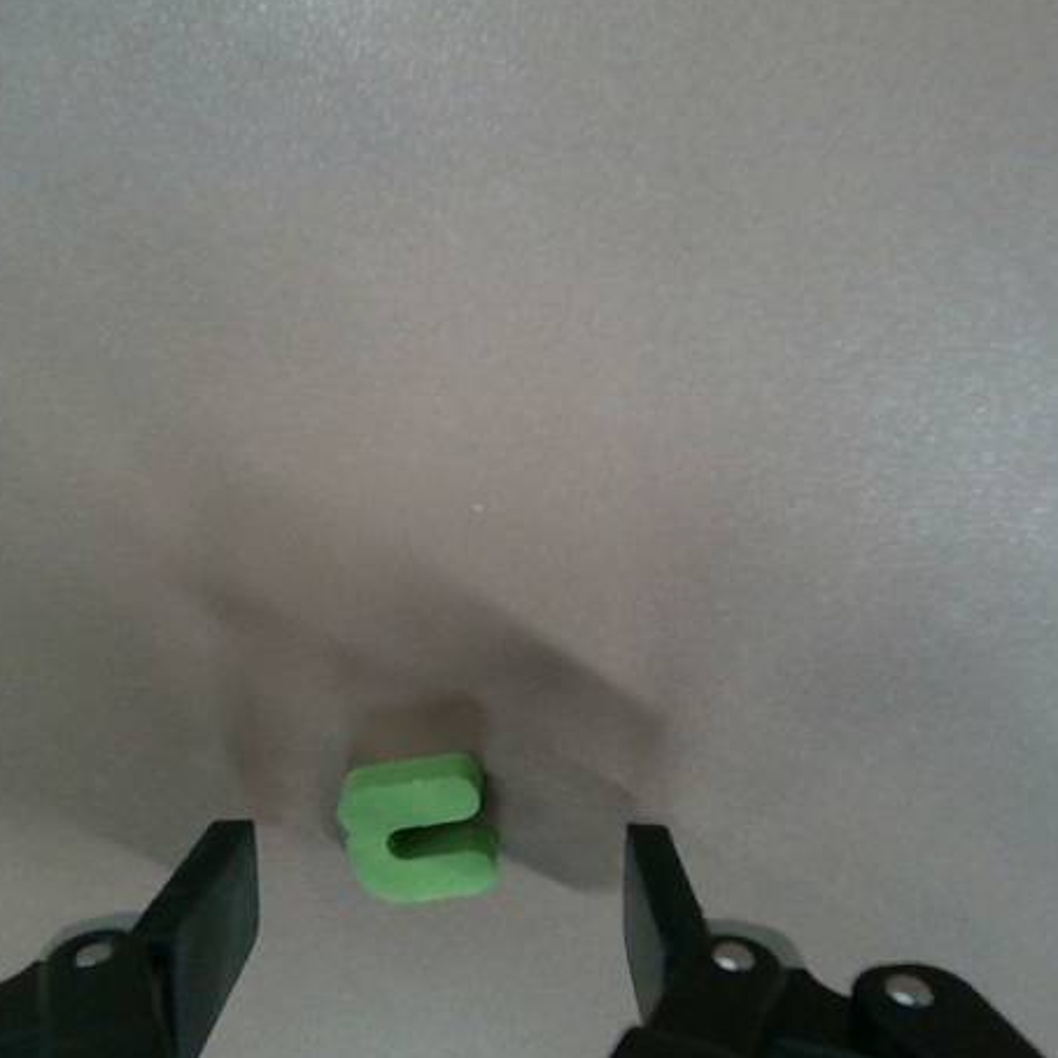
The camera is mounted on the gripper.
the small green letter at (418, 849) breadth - 2 centimetres
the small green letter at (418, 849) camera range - 16 centimetres
